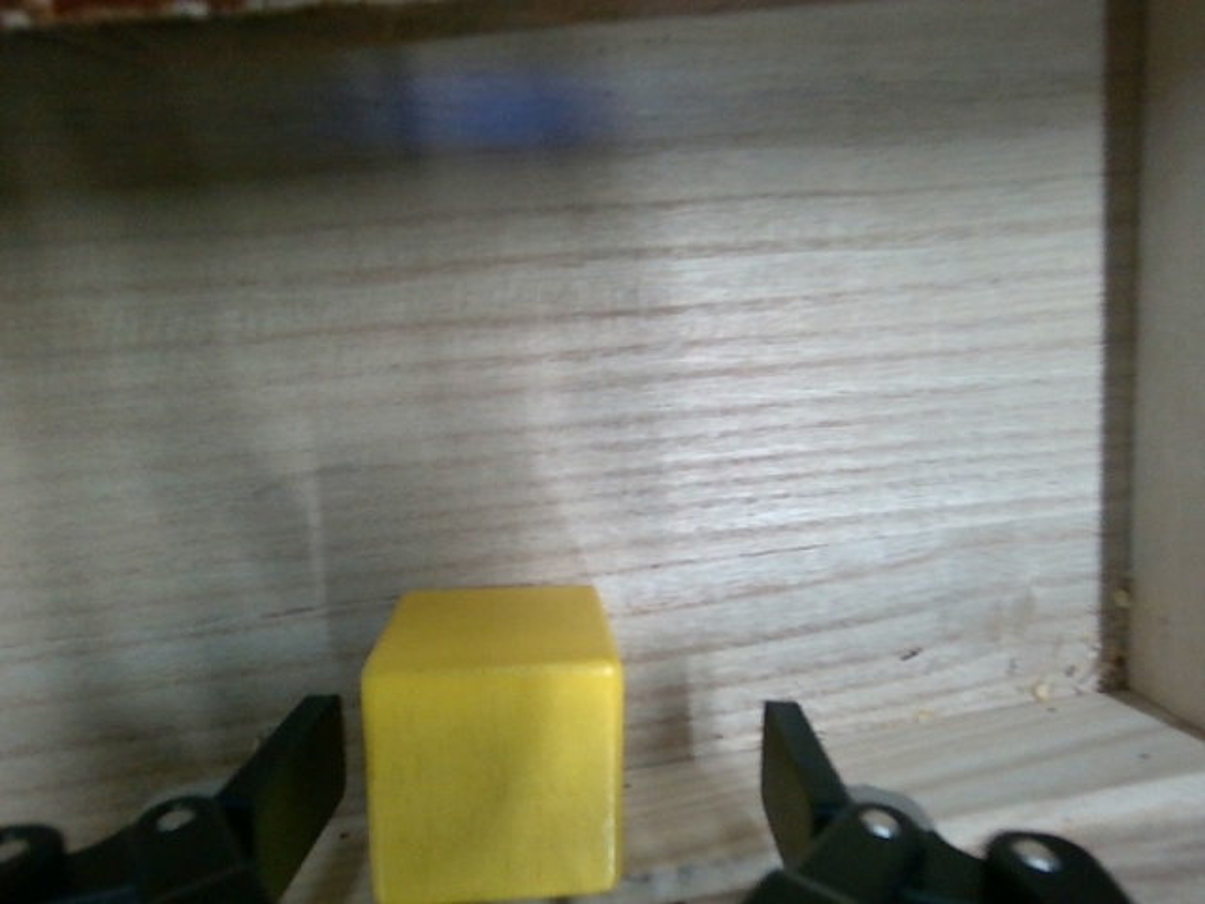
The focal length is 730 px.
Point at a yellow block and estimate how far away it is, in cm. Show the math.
Position in the image: (492, 686)
Edges: (365, 751), (623, 737)
Apparent size = sqrt((623 - 365)^2 + (751 - 737)^2) = 258 px
True size: about 4.6 cm
Distance from the camera = focal length * true size / apparent size = 730 * 4.6 / 258 = 13.0 cm
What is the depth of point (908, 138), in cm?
18.3
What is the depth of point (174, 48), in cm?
15.9
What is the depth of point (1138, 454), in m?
0.20
